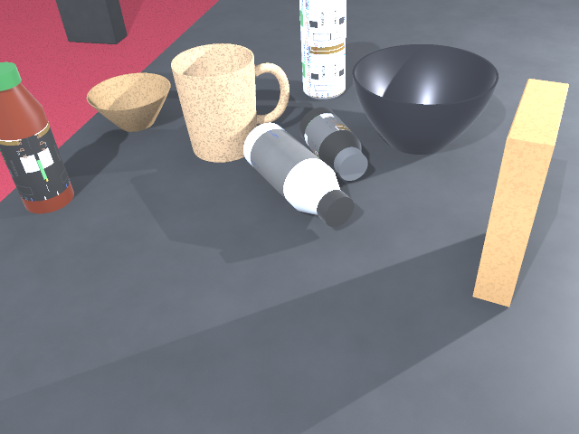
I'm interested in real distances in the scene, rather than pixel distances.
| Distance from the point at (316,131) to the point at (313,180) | 95 mm |
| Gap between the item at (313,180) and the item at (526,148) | 113 mm |
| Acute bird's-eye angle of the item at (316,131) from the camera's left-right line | 70° |
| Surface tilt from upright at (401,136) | 30° |
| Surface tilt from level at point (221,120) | 86° |
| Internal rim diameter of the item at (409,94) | 138 mm |
